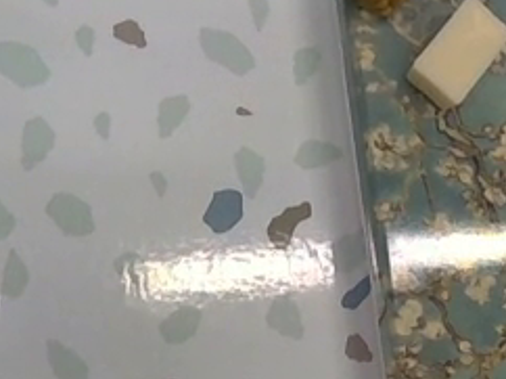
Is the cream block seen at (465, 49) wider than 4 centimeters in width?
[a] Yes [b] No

b

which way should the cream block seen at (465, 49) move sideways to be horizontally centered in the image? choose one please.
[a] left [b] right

a

